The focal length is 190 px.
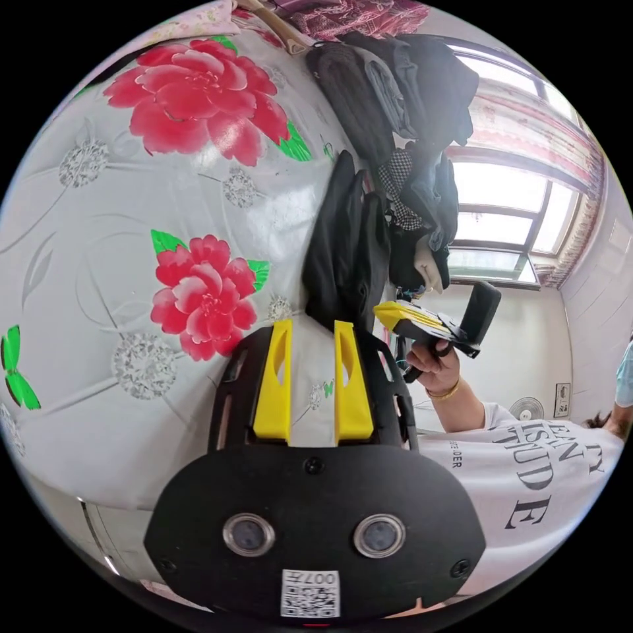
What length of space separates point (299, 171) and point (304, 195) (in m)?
0.033

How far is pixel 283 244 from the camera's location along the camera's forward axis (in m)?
0.178

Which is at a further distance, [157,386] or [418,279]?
[418,279]

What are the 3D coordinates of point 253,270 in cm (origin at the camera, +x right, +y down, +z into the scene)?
(-5.5, -4.4, 14.8)

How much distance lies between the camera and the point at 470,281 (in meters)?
1.869

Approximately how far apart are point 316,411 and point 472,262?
2852 millimetres

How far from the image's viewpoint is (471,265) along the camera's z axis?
1.965 metres

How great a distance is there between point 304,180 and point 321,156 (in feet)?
0.306

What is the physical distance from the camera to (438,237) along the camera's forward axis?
1.943 feet

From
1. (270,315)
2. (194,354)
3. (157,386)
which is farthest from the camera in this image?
(270,315)

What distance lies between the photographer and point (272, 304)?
0.170 metres

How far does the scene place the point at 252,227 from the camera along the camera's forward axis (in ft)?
0.462

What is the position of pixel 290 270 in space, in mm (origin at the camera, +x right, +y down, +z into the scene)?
(-30, -54, 190)

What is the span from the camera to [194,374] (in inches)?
3.97

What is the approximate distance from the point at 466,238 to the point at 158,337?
2912 millimetres

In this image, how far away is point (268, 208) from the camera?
15.3cm

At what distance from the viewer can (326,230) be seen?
0.233m

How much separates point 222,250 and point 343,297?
0.172m

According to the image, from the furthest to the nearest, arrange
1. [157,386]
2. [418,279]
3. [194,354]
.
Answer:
[418,279] → [194,354] → [157,386]

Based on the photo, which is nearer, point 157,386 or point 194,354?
point 157,386

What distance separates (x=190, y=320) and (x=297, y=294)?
0.121 metres

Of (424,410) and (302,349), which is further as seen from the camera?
(424,410)

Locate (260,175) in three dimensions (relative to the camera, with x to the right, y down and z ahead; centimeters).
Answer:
(-5.5, -13.9, 13.8)
